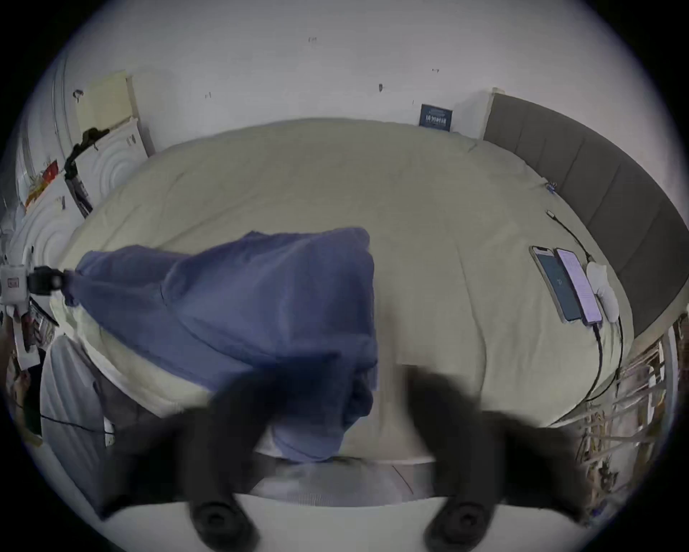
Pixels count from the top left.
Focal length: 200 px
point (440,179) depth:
34 centimeters
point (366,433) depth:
13 centimeters
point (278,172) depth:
33 centimeters
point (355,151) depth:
39 centimeters
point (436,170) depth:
36 centimeters
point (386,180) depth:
32 centimeters
